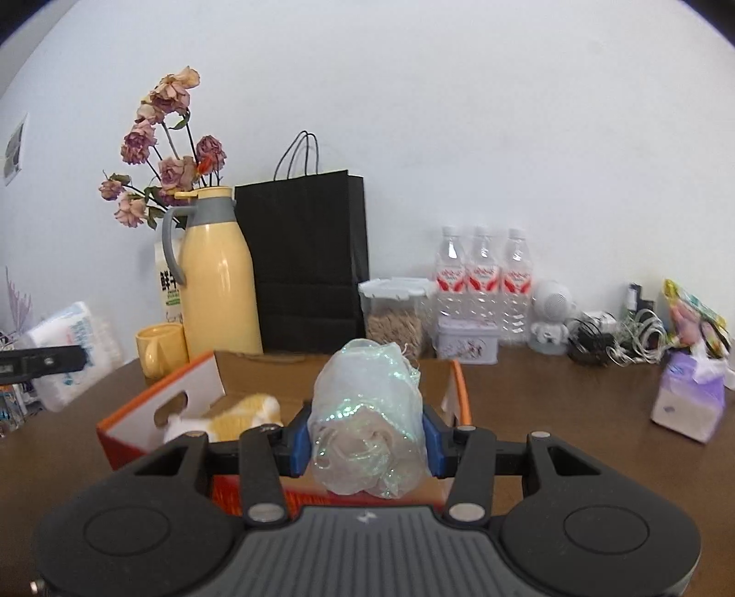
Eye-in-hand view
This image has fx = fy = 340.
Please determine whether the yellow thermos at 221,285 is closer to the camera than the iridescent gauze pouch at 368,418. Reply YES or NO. NO
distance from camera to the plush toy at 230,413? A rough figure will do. 31 centimeters
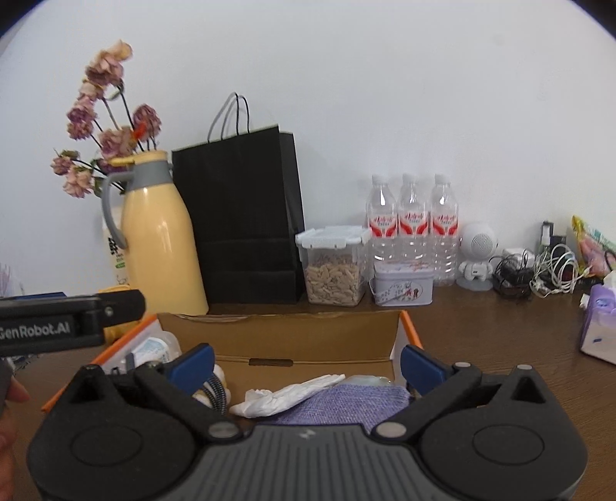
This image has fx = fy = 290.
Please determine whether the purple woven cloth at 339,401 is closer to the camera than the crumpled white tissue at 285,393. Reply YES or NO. YES
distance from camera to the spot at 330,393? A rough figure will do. 21 centimeters
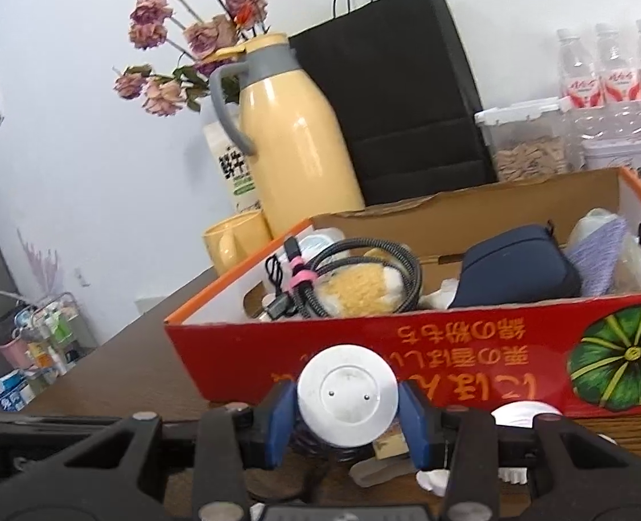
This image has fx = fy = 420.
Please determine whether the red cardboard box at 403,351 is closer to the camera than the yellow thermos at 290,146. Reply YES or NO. YES
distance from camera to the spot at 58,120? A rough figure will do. 125 centimeters
